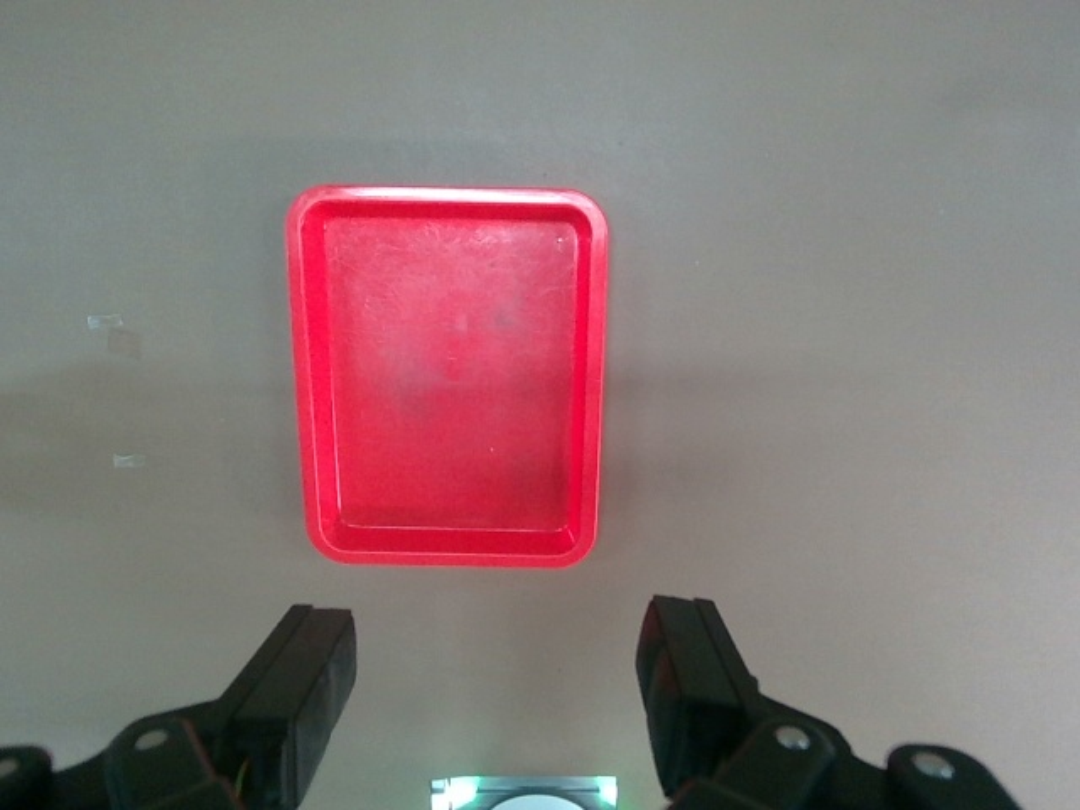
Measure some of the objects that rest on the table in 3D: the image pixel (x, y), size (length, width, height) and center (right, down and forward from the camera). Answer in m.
- red plastic tray: [449, 343], [0.328, 0.262, 0.029], [-0.079, -0.017, 0.577] m

